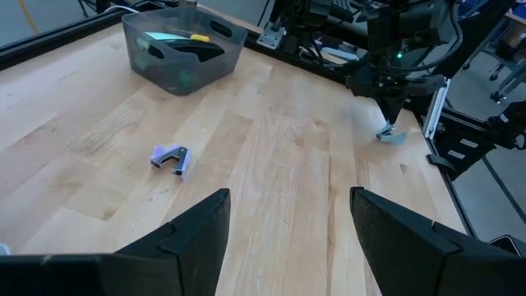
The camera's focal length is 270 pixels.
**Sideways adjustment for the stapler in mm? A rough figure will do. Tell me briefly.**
From here, 120 millimeters left.

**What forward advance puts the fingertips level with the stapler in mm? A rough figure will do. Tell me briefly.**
About 216 millimeters.

